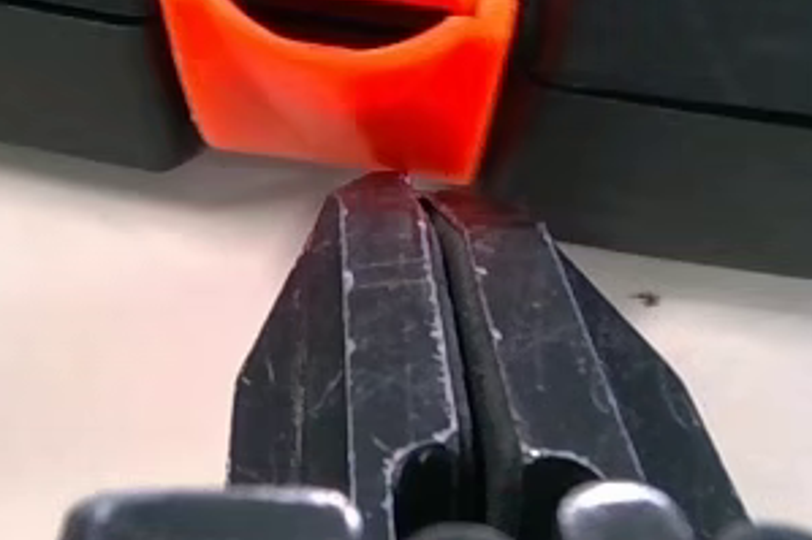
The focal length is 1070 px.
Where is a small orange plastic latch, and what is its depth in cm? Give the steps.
Position in the image: (343, 58)
Opposite edges: (161, 9), (508, 55)
Size in the image = sqrt((508 - 161)^2 + (55 - 9)^2) = 350 px
True size: about 2.9 cm
Depth = focal length * true size / size in the image = 1070 * 2.9 / 350 = 8.9 cm
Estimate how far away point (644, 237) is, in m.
0.116
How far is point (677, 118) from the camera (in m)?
0.097
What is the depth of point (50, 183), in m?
0.133
